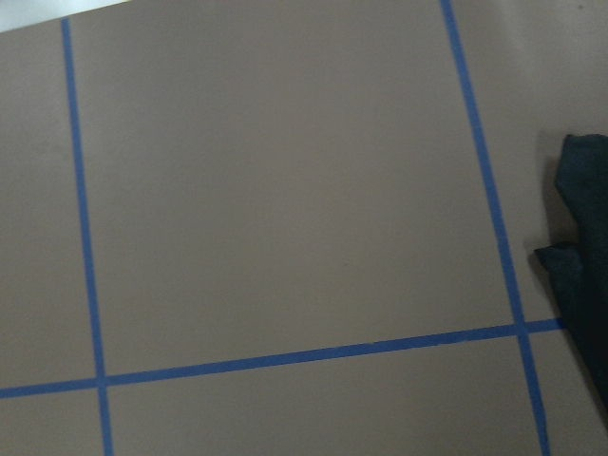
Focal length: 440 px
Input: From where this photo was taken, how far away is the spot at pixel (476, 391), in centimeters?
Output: 39.5 cm
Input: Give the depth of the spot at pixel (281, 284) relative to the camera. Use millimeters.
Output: 427 mm
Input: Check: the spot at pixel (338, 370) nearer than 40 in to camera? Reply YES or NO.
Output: YES
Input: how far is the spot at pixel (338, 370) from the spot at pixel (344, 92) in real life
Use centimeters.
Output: 27.0 cm
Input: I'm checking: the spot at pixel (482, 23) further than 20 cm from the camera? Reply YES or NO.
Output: YES
